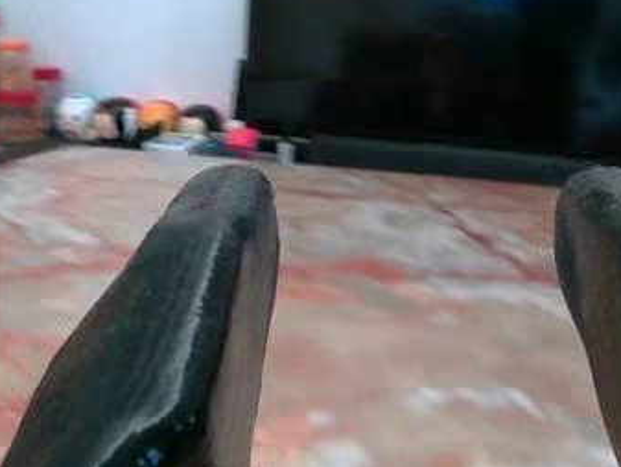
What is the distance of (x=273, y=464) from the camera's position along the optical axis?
28.5cm

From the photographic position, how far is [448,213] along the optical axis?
26.45 inches

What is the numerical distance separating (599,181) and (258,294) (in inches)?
1.74

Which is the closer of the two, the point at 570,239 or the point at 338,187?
the point at 570,239

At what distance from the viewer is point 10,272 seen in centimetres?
47.5

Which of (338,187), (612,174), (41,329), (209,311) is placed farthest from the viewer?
(338,187)

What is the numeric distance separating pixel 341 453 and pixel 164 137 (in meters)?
1.309

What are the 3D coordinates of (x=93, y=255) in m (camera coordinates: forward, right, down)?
(0.512, -0.151, 0.015)

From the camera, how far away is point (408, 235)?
0.593 meters

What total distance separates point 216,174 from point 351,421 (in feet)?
0.798

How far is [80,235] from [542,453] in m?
0.378

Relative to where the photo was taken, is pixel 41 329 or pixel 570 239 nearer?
pixel 570 239

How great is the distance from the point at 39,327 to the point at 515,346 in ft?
0.836

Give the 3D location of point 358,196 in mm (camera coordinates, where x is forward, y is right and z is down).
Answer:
(719, 45, -36)

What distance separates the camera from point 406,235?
0.593 m

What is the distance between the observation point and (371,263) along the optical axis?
52.2cm

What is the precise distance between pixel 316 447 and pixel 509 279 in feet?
0.816

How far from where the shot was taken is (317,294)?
0.457m

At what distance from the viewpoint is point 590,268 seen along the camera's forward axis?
89 mm

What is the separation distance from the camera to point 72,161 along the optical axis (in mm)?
838

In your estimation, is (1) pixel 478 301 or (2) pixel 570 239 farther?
(1) pixel 478 301

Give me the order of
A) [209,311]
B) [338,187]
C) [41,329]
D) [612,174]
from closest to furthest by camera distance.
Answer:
[209,311], [612,174], [41,329], [338,187]

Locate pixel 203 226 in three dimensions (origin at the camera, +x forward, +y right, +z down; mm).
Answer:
(74, -11, -1)
